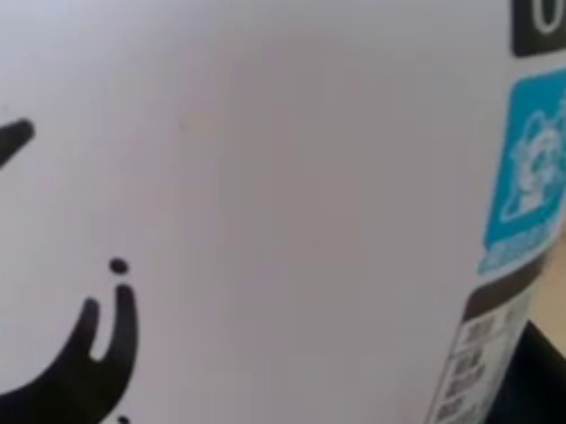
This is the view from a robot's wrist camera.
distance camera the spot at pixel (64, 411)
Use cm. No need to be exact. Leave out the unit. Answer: 7
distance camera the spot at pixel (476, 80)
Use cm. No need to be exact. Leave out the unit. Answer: 6
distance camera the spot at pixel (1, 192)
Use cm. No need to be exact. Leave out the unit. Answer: 6
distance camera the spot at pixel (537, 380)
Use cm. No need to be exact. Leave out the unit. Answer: 10
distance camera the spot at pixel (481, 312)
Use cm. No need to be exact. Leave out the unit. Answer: 7
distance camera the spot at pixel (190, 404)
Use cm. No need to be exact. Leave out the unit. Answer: 6
